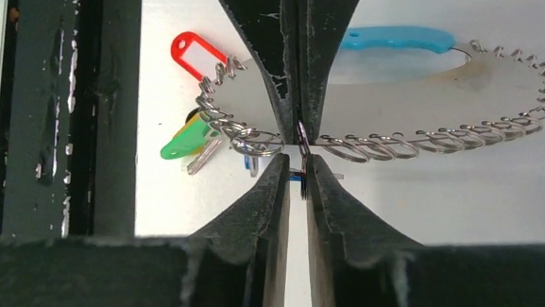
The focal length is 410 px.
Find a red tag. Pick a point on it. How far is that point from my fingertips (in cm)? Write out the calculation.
Where the fingertips would meet: at (296, 162), depth ~ 14.9 cm
Red tag: at (194, 53), depth ~ 26.0 cm
Forward = object depth - fingertip depth = 26.0 - 14.9 = 11.1 cm
Right of the fingertips ~ -6.7 cm
Down from the fingertips ~ -5.7 cm
Straight-line distance = sqrt(forward**2 + right**2 + down**2) = sqrt(11.1**2 + (-6.7)**2 + (-5.7)**2) = 14.2 cm
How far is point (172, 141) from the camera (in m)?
0.24
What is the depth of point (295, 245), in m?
0.24
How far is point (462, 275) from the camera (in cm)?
3.2
